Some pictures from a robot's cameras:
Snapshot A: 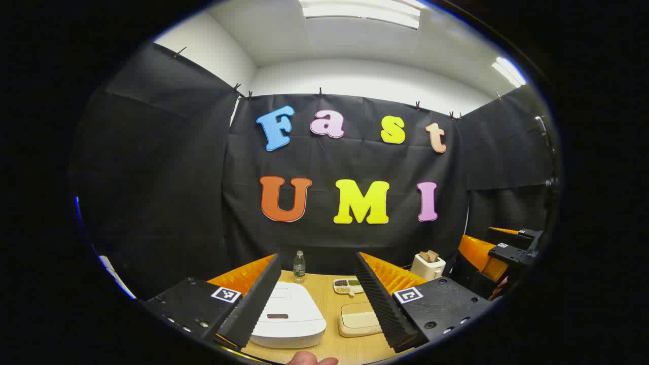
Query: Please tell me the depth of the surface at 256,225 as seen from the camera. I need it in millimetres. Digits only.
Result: 897
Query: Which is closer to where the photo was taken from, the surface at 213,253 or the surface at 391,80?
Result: surface at 213,253
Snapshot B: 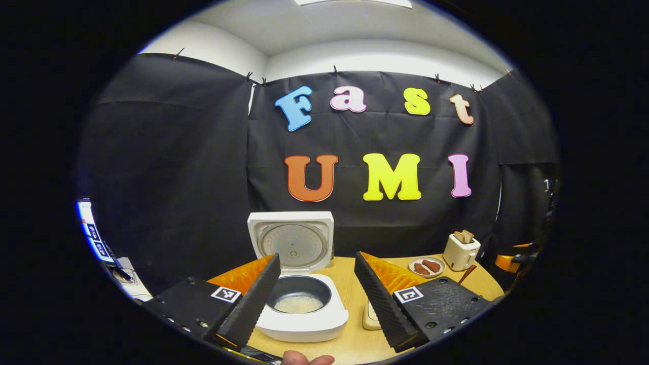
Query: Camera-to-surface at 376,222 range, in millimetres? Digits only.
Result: 847
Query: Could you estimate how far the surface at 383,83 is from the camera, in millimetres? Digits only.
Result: 796
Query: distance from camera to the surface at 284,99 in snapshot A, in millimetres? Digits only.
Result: 989
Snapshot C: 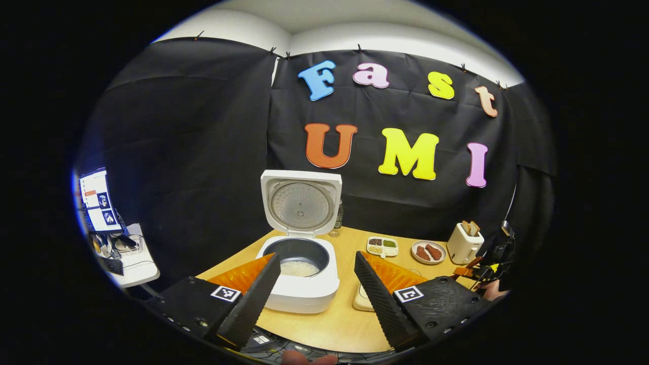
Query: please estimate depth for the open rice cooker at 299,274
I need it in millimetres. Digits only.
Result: 422
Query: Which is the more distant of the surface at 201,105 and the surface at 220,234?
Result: surface at 220,234
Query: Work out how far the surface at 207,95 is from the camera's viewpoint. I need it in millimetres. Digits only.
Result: 553
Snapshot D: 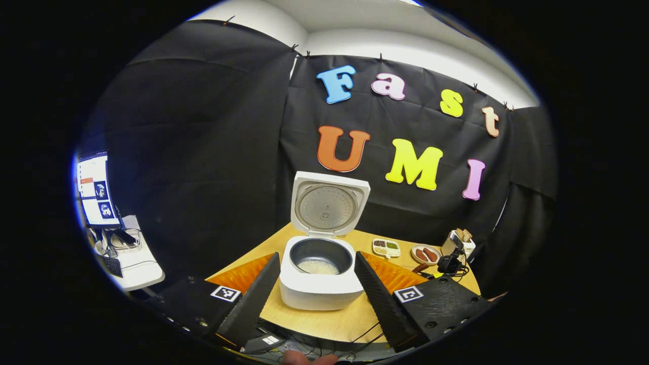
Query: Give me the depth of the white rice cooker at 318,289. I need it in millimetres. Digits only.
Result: 261
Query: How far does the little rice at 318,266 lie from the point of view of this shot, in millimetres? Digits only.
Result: 478
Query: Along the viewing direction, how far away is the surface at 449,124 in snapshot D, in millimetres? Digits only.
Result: 710
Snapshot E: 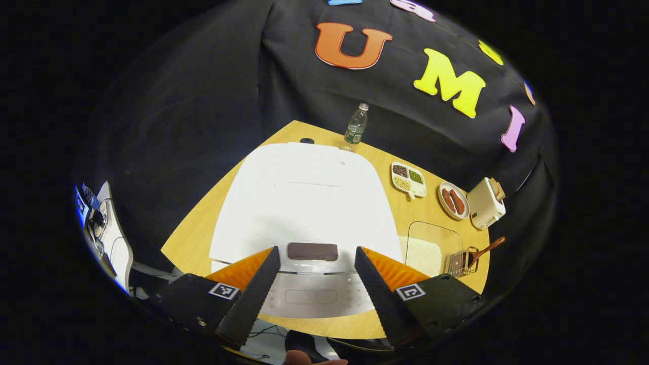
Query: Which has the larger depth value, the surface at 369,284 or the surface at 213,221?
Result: surface at 213,221
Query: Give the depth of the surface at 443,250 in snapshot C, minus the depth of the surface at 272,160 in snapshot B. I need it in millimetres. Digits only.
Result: -399
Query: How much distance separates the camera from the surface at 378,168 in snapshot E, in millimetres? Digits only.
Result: 549
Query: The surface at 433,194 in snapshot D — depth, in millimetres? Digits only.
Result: 830
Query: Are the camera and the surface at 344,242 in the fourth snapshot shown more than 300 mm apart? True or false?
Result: true
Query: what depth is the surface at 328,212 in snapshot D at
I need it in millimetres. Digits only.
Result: 498
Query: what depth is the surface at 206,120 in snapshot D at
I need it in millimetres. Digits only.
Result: 544
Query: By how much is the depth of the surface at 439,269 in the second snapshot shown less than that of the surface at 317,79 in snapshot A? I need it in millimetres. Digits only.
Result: 582
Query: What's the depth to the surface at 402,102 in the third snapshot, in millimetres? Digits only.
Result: 720
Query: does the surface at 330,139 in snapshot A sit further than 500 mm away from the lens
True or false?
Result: true
